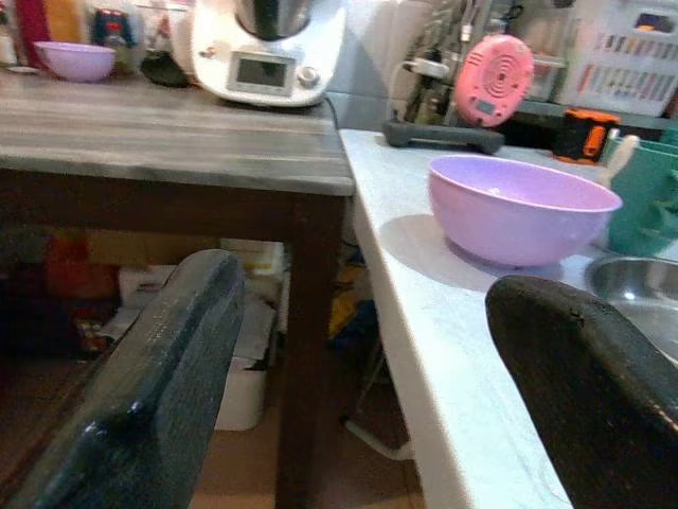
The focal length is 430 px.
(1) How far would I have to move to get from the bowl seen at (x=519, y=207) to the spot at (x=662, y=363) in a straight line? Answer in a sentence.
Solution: It comes to 22.3 centimetres.
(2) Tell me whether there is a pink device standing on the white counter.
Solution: Yes, there is.
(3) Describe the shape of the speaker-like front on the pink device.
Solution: It is round.
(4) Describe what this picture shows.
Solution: Two dark gripper fingers reach toward a kitchen area with a wood-look table, a white counter, purple bowls, a white appliance with a screen and assorted items in the background.
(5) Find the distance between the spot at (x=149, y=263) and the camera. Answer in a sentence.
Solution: The depth is 103.0 centimetres.
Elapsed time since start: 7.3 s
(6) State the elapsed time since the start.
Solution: 7.3 s
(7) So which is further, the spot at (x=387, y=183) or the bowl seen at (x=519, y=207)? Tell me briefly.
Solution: Probably the spot at (x=387, y=183).
